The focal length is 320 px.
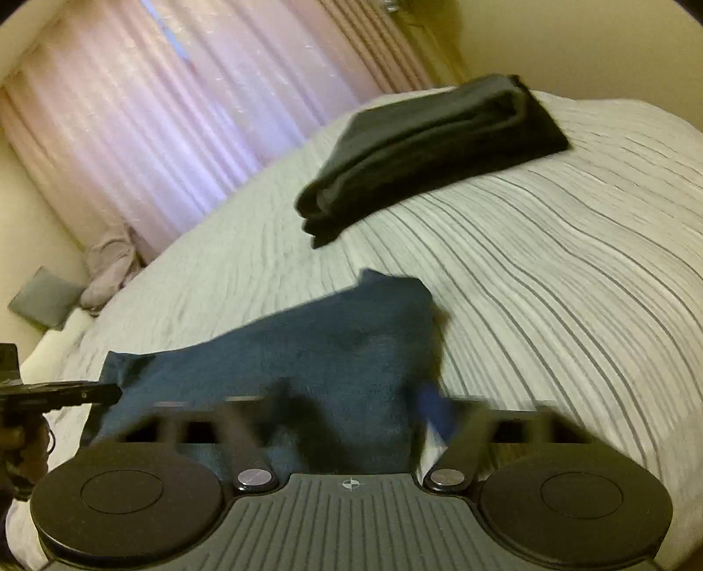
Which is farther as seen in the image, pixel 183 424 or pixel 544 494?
pixel 183 424

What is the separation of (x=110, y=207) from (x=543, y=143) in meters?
2.282

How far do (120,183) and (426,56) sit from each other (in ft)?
6.557

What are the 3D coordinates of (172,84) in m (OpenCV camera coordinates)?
(-1.018, -1.286, 1.375)

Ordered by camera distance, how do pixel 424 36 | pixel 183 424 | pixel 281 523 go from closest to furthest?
pixel 281 523 → pixel 183 424 → pixel 424 36

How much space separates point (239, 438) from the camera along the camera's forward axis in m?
0.071

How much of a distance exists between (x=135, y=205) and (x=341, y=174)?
192.9 cm

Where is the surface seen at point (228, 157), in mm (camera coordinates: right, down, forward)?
(-694, -860, 1667)

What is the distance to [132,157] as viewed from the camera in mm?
1540

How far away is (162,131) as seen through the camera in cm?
150.9

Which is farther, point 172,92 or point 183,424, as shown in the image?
point 172,92

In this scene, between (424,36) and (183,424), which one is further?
(424,36)

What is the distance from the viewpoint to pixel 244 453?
0.214 ft

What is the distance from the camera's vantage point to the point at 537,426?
73 mm

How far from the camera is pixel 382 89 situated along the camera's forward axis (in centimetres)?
153.6

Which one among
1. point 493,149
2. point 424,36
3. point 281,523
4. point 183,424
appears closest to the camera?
point 281,523

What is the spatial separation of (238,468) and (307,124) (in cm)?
189.4

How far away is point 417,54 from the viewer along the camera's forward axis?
144.1 cm

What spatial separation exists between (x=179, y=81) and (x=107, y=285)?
4.062ft

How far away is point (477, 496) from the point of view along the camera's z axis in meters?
0.052

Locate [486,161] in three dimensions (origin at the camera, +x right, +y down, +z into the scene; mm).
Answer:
(163, -174, 343)

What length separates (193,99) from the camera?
1.450 metres

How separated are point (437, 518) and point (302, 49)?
1976mm
